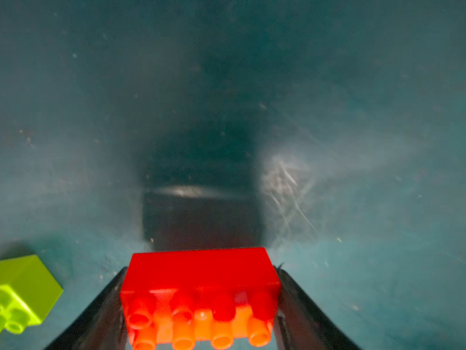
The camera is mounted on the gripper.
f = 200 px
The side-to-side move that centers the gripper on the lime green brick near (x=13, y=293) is 0.098 m to the left.
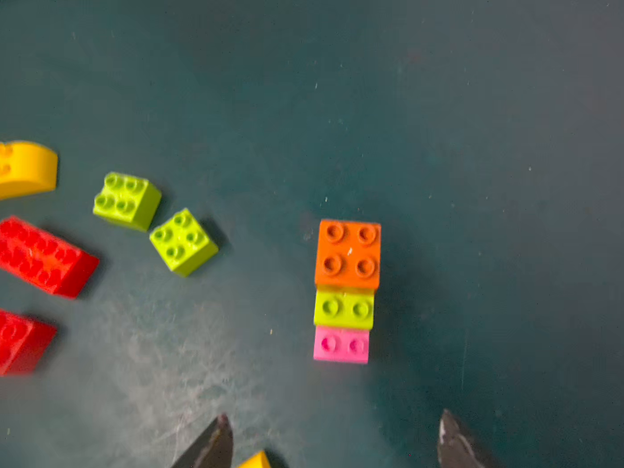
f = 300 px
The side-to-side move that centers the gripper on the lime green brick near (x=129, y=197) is 0.153 m to the left.
